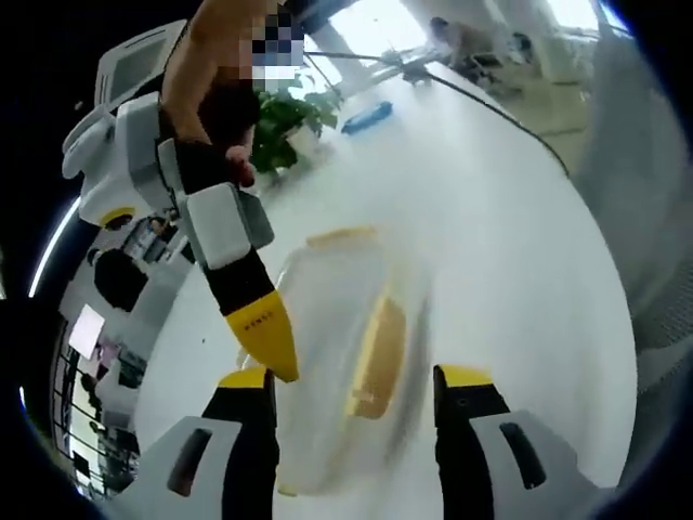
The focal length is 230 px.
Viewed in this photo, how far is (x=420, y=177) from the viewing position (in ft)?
0.95

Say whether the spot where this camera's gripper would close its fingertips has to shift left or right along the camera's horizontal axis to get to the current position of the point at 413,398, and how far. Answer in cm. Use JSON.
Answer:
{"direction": "right", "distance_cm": 4.5}

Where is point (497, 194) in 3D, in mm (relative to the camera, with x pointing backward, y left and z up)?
(-198, -150, 69)

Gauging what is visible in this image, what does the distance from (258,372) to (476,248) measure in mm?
187

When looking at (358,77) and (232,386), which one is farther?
(358,77)

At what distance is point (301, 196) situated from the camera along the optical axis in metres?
0.50

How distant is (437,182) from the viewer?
0.26 m

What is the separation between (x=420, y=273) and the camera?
199 millimetres

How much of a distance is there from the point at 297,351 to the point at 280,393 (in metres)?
0.05

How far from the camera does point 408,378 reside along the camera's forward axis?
14.8 centimetres

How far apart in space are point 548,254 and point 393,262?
0.15 meters

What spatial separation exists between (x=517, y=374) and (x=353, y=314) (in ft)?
0.50

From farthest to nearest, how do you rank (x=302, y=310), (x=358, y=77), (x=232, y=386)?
(x=358, y=77)
(x=302, y=310)
(x=232, y=386)

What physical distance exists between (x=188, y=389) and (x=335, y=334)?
346 millimetres

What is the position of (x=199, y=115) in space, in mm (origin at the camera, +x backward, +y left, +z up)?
(-92, 90, 85)

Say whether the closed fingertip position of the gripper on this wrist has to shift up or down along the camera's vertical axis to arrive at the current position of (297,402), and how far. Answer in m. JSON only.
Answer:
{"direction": "down", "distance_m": 0.082}

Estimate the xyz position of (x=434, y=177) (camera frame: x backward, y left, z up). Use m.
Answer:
(-0.274, -0.107, 0.110)

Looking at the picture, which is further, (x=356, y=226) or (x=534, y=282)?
(x=356, y=226)

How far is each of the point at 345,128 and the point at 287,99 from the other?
211 mm

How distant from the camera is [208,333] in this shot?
1.215 feet

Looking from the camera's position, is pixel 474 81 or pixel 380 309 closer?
pixel 380 309

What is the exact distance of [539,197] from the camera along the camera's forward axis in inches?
6.41

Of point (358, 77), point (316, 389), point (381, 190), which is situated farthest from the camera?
point (358, 77)

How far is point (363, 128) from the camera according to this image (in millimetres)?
610

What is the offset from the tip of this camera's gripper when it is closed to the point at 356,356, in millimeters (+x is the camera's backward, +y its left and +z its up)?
(-59, -6, -31)

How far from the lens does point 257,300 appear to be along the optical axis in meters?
0.09

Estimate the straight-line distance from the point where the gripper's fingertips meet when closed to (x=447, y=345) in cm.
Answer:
7.5
